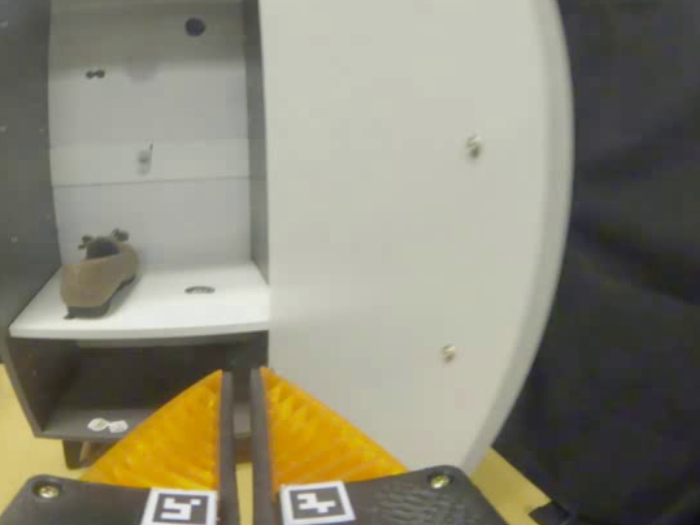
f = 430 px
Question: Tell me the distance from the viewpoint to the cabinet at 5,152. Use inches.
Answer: Approximately 14.8 inches.

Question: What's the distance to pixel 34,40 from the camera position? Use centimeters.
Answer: Approximately 42.1 centimeters.

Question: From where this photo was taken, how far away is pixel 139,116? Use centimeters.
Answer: Approximately 59.2 centimeters.

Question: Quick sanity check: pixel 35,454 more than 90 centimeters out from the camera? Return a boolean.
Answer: False

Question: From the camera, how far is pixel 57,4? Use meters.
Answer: Approximately 0.464 meters.

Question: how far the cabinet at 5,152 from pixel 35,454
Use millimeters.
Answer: Approximately 567 millimeters.

